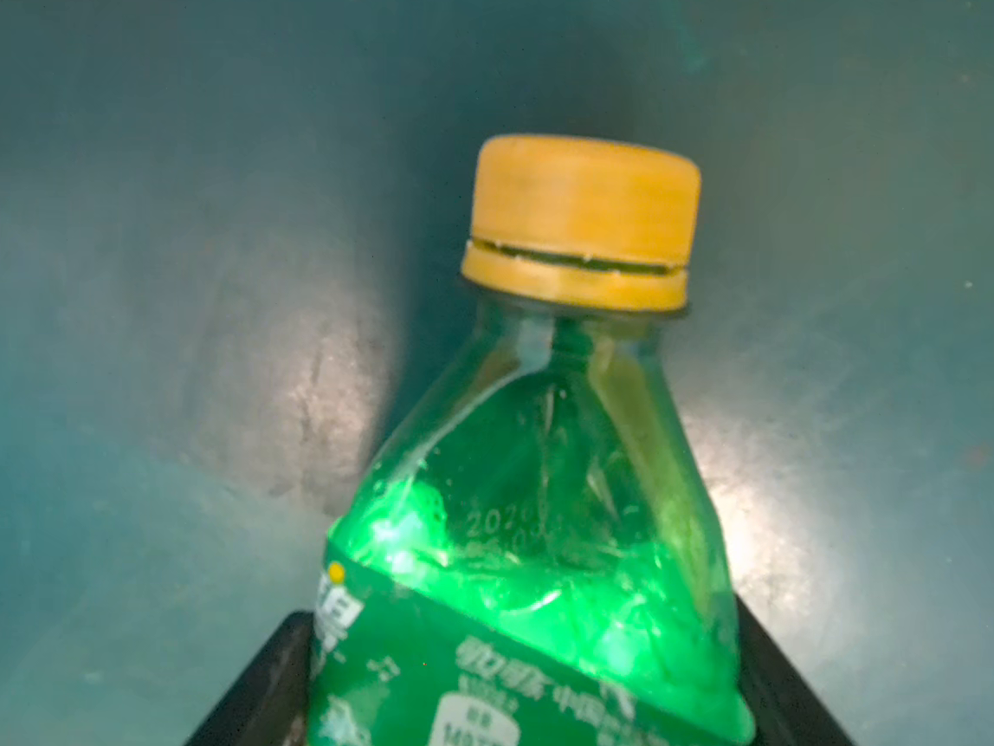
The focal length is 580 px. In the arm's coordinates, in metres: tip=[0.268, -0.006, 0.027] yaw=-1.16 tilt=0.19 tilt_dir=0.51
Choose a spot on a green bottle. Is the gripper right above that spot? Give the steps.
Green bottle: pixel (536, 671)
Going straight down, the gripper lands at: (493, 543)
Error right in the image ~ 0.005 m
Error up in the image ~ 0.022 m (measured parallel to the ground, though from here the point appears below the landing spot)
Image right, in the arm's axes = (cos(yaw), sin(yaw)) = (cos(-1.16), sin(-1.16)) = (0.399, -0.917)
Image up, in the arm's axes = (-sin(yaw), cos(yaw)) = (0.917, 0.399)
Move = error right * image right + error up * image up = 0.005 * (0.399, -0.917) + 0.022 * (0.917, 0.399) = (0.022, 0.004) m
Target = tip + move = (0.268, -0.006) + (0.022, 0.004) = (0.290, -0.002) m
Distance to move = sqrt(0.022**2 + 0.004**2) = 0.022 m
Lined up (within 0.02 m)? 0.022 >= 0.02, so no
